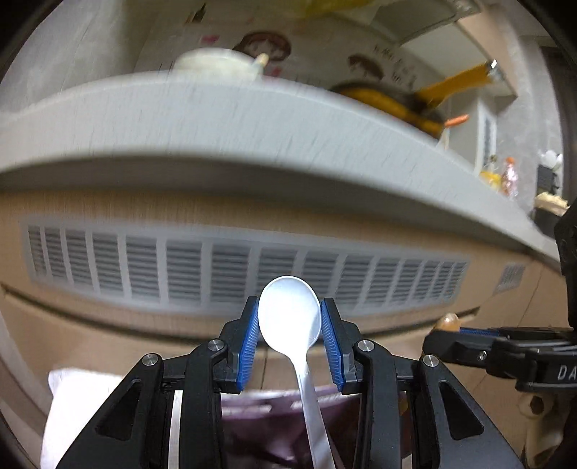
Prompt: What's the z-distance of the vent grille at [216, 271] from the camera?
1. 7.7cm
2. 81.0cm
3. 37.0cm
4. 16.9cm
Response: 4.

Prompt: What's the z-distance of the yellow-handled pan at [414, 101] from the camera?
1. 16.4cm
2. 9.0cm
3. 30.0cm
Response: 3.

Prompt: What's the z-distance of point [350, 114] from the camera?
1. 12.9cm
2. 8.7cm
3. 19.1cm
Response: 1.

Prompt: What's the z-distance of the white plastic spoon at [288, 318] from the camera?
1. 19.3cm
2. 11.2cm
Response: 2.

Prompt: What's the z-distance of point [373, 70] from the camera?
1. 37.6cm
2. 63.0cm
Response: 2.

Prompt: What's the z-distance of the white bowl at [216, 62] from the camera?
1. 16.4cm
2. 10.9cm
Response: 1.

